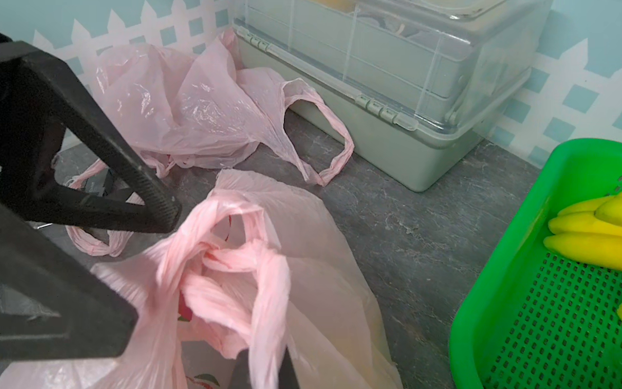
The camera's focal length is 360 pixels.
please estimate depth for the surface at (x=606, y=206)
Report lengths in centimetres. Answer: 43.3cm.
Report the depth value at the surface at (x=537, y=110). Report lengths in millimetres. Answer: 593mm.
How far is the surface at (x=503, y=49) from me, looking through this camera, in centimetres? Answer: 42.8cm.
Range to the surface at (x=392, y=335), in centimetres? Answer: 39.4cm.
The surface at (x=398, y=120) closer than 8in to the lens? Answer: Nope.
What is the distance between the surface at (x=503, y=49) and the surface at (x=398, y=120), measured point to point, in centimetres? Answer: 12.9cm.
